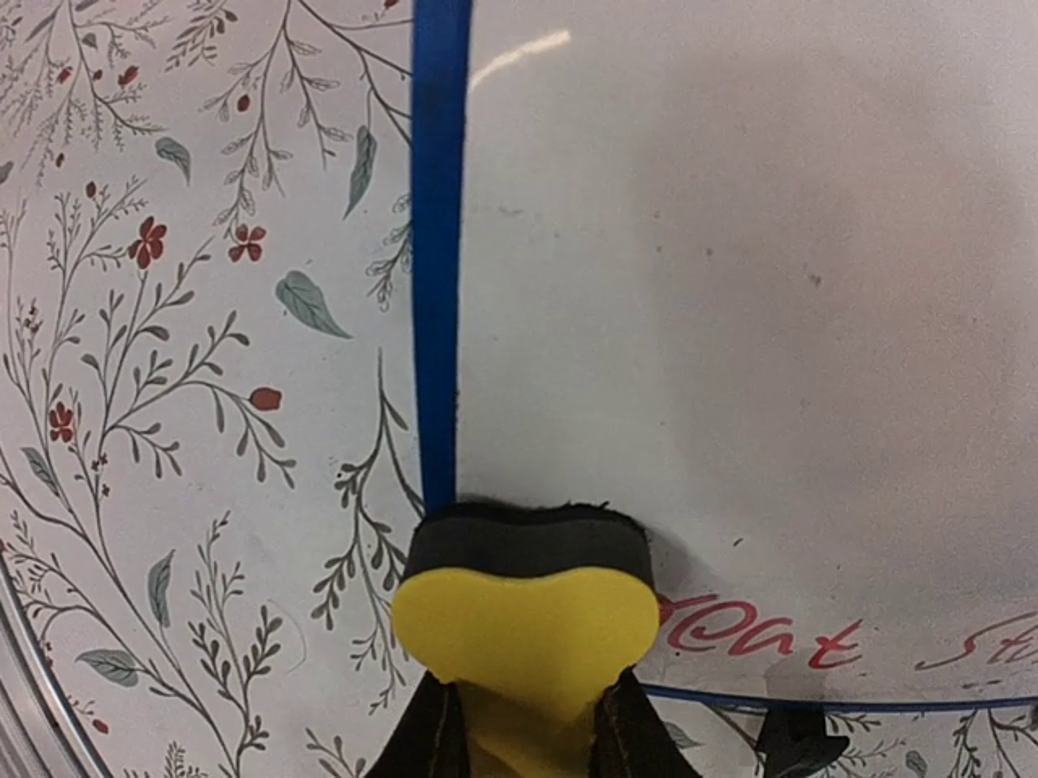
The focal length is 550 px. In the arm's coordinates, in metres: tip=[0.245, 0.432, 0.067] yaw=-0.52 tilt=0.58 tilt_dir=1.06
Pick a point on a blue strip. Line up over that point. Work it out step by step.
Blue strip: at (441, 20)
Where the gripper would land: (529, 669)
Error right in the image ≈ -0.007 m
Error up in the image ≈ 0.078 m
Image right, in the arm's axes = (cos(yaw), sin(yaw)) = (cos(-0.52), sin(-0.52)) = (0.868, -0.497)
Image up, in the arm's axes = (-sin(yaw), cos(yaw)) = (0.497, 0.868)
Move = error right × image right + error up × image up = -0.007 × (0.868, -0.497) + 0.078 × (0.497, 0.868) = (0.033, 0.071) m
Goal = tip + move = (0.245, 0.432) + (0.033, 0.071) = (0.278, 0.503) m
Length of the move = √(0.033² + 0.071²) = 0.078 m
Lined up before moving (within 0.02 m)? 0.078 ≥ 0.02, so no
